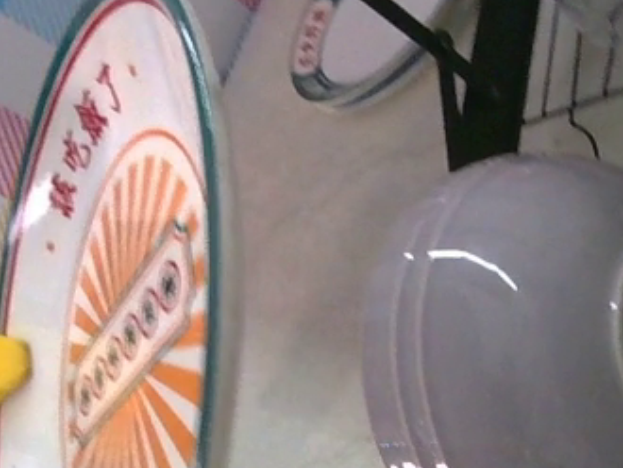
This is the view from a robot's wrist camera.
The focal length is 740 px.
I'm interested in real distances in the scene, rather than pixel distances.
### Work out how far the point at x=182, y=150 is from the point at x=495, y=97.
28.1 cm

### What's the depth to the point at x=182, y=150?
18.0 cm

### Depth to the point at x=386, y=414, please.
24.3 cm

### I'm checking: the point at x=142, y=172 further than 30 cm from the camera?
no

